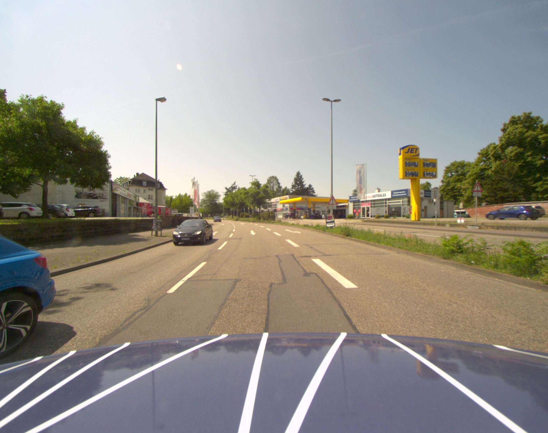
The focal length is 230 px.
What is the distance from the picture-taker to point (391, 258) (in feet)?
28.0

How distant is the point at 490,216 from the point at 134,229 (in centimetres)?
3679

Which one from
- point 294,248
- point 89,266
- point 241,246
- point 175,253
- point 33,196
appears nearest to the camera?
point 89,266

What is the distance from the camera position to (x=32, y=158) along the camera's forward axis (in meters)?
13.9

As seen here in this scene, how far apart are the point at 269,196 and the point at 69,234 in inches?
1469

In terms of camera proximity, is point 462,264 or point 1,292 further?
point 462,264

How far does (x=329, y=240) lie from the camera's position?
558 inches

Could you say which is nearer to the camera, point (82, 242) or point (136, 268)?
point (136, 268)

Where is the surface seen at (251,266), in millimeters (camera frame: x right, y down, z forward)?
(-749, 1620, 7488)

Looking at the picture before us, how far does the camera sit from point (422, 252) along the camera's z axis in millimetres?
8202

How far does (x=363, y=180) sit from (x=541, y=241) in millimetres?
21756

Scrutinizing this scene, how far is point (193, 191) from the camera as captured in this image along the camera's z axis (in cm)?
3982

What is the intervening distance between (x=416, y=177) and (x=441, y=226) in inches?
247

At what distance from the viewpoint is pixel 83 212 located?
28.4 m

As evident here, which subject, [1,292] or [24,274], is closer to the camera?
[1,292]

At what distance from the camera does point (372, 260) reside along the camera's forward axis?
824 cm

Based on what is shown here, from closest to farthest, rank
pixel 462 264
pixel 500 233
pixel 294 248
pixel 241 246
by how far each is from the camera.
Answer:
pixel 462 264 < pixel 294 248 < pixel 241 246 < pixel 500 233

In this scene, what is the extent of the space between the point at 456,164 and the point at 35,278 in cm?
9062

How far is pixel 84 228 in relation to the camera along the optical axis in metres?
14.2

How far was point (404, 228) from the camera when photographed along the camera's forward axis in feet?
70.9

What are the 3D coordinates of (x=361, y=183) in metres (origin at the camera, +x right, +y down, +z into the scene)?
(11.99, -4.57, 32.55)

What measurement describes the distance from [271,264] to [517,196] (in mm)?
48220

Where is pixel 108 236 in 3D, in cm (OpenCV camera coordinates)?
(-1205, 143, 1628)
